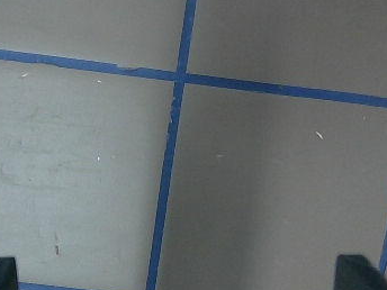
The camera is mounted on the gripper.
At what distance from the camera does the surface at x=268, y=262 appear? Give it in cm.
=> roughly 55.3 centimeters
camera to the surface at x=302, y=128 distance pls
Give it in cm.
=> roughly 54.5 centimeters
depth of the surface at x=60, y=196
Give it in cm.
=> roughly 51.3 centimeters
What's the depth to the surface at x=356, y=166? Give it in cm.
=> roughly 55.6 centimeters
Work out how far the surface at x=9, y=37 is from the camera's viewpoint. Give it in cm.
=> roughly 48.9 centimeters
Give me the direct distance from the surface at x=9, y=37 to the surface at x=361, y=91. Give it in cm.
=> roughly 35.6 centimeters
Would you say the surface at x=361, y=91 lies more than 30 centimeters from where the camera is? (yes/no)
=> yes
